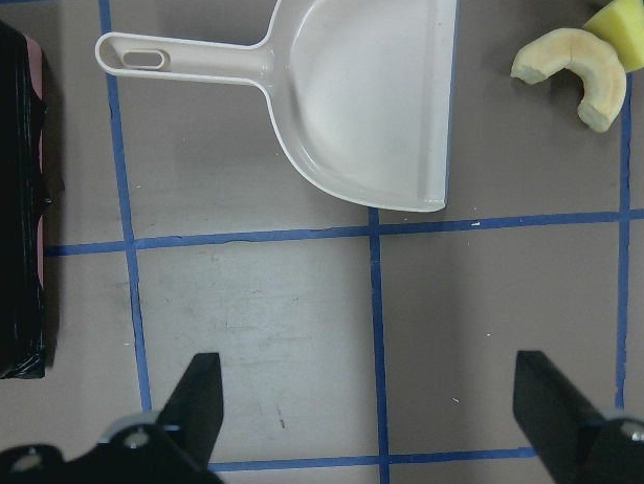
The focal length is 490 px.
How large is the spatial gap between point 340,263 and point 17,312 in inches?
11.54

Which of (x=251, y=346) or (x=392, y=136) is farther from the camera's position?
(x=251, y=346)

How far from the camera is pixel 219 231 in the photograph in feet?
1.566

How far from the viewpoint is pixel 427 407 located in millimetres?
493

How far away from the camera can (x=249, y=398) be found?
0.499 meters

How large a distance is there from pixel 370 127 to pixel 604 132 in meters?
0.221

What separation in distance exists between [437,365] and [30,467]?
0.437m

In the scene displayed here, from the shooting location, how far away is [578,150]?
455 mm

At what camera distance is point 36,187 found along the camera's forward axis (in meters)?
0.450

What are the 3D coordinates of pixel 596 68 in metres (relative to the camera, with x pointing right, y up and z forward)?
(0.235, 0.148, 0.411)

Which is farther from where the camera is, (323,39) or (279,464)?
(279,464)

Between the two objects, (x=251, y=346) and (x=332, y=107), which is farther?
(x=251, y=346)

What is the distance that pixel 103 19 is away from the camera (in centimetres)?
45.6

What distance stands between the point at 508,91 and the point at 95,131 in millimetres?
391

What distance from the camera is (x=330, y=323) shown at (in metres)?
0.485

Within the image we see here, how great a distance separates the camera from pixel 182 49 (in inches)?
14.88

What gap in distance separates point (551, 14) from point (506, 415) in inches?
15.27

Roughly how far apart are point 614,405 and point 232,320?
392 millimetres

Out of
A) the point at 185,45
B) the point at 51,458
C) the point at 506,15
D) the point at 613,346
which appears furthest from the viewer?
the point at 613,346

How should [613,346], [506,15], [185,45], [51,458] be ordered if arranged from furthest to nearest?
1. [613,346]
2. [506,15]
3. [185,45]
4. [51,458]

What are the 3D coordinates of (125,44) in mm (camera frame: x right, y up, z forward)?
(-148, 149, 370)

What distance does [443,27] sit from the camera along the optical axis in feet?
1.447

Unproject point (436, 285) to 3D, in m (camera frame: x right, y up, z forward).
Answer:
(0.111, -0.042, 0.476)
